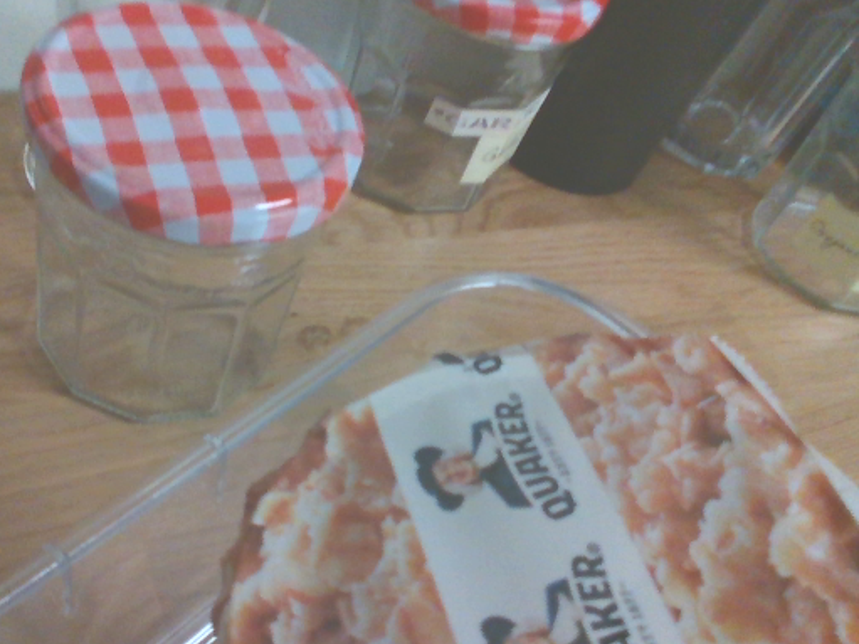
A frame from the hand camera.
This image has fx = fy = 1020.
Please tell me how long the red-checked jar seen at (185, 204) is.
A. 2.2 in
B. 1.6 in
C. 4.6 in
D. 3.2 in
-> C
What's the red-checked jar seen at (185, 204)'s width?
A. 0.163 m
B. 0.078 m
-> B
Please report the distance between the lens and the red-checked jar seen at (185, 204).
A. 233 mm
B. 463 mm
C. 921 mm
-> A
